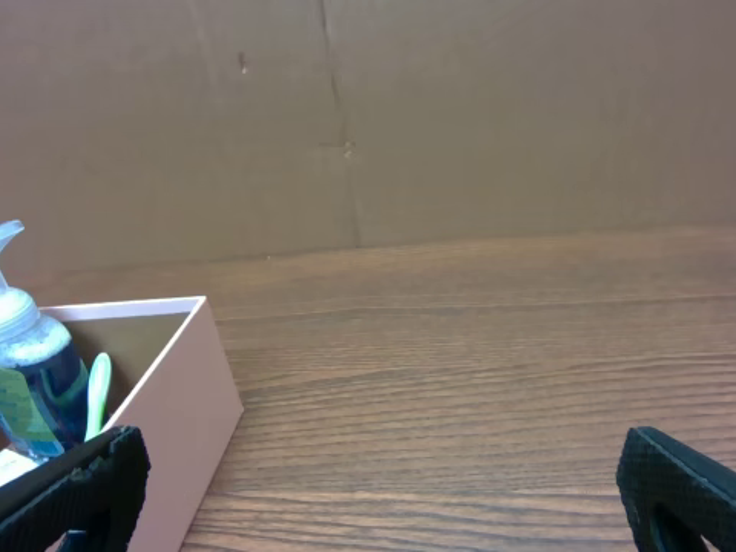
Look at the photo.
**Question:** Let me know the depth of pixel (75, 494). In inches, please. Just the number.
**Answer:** 3.0

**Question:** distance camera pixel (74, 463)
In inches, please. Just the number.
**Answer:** 3.1

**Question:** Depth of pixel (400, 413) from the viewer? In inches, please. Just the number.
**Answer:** 14.4

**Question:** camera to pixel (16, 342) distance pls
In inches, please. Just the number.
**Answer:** 12.5

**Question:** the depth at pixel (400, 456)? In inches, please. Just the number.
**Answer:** 13.0

